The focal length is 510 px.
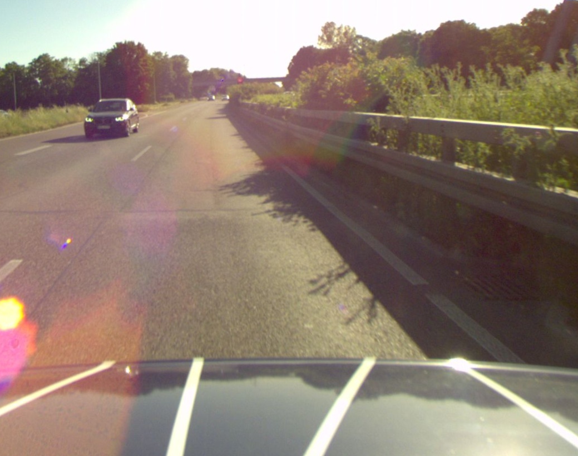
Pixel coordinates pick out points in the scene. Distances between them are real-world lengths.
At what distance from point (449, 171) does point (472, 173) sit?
229mm

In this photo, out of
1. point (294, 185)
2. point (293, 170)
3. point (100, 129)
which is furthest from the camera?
point (100, 129)

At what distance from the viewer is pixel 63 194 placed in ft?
28.0

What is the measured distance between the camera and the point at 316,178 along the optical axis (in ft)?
32.7

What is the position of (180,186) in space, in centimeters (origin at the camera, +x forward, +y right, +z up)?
(936, -205, 73)

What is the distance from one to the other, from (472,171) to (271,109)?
14137 millimetres

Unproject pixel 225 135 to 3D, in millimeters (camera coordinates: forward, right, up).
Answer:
(20536, -2689, 3722)

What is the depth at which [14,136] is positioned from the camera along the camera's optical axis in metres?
21.4

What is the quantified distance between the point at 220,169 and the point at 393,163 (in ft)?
17.6

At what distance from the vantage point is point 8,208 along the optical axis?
738 centimetres

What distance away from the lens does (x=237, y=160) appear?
12923mm

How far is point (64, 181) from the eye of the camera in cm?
987

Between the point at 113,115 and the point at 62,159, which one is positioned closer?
the point at 62,159

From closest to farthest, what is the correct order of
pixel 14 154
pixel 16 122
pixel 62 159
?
pixel 62 159, pixel 14 154, pixel 16 122

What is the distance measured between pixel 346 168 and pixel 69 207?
15.4 ft

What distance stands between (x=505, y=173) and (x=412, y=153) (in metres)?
1.85

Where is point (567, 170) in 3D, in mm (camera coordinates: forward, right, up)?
(3828, 1839, 427)

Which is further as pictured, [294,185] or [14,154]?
[14,154]

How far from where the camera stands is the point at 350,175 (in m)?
8.83

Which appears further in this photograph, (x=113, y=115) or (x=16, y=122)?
(x=16, y=122)

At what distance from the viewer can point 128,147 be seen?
16.7 metres

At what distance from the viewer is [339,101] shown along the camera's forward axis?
10.4m

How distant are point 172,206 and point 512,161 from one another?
5101 millimetres
